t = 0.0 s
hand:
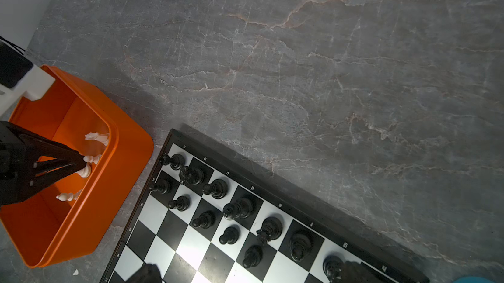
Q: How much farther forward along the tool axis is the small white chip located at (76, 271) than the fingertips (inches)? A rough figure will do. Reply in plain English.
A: Counting only the direction the gripper points, the small white chip located at (76, 271) is ahead of the jaw tips by 5 inches.
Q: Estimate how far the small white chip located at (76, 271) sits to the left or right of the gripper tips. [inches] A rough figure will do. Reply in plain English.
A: To line the gripper up with the small white chip located at (76, 271), it needs to move 9 inches to the left.
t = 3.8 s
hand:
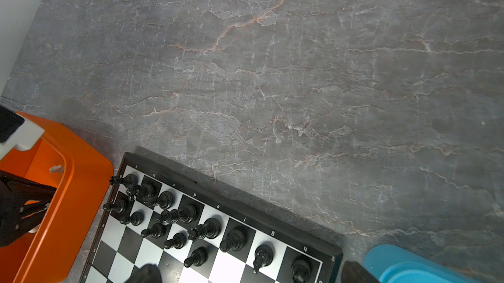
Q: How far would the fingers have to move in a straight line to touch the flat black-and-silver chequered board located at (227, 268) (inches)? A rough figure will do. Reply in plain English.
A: The flat black-and-silver chequered board located at (227, 268) sits 5 inches from the gripper's fingertips.
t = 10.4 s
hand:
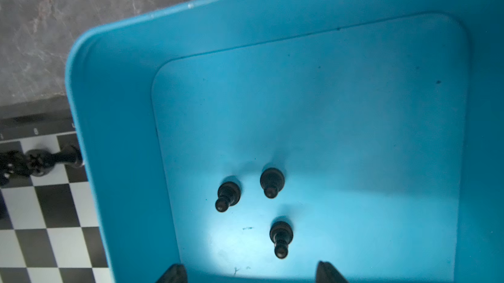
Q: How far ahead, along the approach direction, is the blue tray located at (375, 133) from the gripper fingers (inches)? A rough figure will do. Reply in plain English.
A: Projected onto the approach axis, the distance from the fingertips to the blue tray located at (375, 133) comes to 2 inches.
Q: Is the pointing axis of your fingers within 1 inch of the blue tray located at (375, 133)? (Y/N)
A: N.
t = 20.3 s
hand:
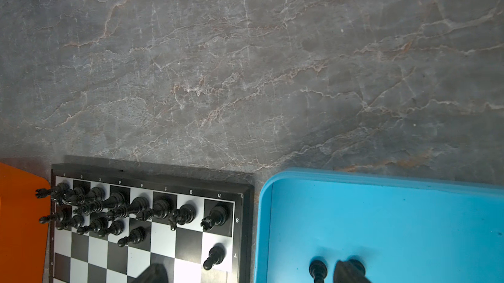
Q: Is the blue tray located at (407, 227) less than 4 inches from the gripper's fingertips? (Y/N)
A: N.
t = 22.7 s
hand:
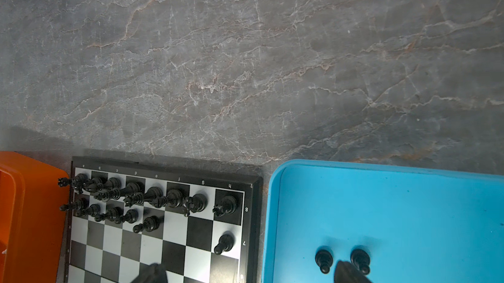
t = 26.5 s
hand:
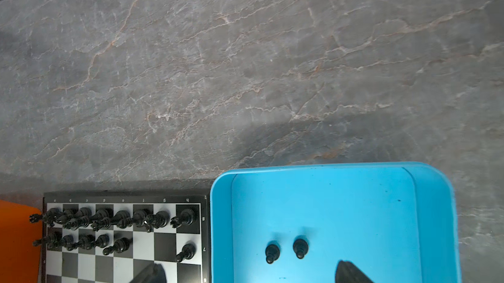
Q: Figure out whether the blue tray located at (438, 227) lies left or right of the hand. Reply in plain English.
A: With respect to the fingers, the blue tray located at (438, 227) is located on the right.
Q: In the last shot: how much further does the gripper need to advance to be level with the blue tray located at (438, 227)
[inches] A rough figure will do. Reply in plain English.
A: Only counting the approach direction, the blue tray located at (438, 227) is forward of the fingertip plane by 2 inches.
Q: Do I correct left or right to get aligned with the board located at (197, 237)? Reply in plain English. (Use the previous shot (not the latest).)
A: To reach the board located at (197, 237), the hand has to go left.
